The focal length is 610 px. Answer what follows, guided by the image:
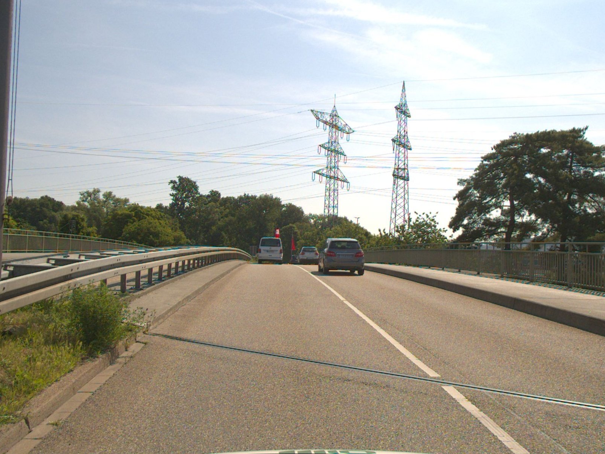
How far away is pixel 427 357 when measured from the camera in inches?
291

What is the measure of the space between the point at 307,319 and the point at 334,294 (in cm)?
507

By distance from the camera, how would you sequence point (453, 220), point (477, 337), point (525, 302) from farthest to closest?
point (453, 220) → point (525, 302) → point (477, 337)

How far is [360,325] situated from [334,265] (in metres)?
15.6

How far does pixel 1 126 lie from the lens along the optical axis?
18.6 ft

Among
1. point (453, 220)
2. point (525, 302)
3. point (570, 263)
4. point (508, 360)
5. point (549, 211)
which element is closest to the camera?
point (508, 360)

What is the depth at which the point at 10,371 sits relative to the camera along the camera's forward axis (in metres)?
5.13

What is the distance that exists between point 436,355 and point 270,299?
258 inches

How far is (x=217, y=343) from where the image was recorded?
790 cm

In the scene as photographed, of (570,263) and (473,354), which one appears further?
(570,263)

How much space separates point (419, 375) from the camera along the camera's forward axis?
6.44 meters

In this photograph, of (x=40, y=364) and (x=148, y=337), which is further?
(x=148, y=337)

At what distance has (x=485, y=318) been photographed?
11.2 m

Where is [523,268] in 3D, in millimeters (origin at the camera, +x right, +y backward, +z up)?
(7358, -20467, -1302)

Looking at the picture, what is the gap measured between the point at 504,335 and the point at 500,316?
7.70 feet

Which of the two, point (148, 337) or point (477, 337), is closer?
point (148, 337)

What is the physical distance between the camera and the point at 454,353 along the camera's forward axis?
770cm

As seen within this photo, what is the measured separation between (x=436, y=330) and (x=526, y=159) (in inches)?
1094

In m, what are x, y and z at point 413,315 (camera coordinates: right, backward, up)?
(2.08, -11.50, -1.59)

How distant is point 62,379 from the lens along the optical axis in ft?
17.5

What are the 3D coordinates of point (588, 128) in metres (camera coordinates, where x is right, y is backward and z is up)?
(17.04, -36.61, 5.58)

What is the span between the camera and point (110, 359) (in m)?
6.50

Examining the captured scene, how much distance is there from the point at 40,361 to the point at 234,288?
10843 mm
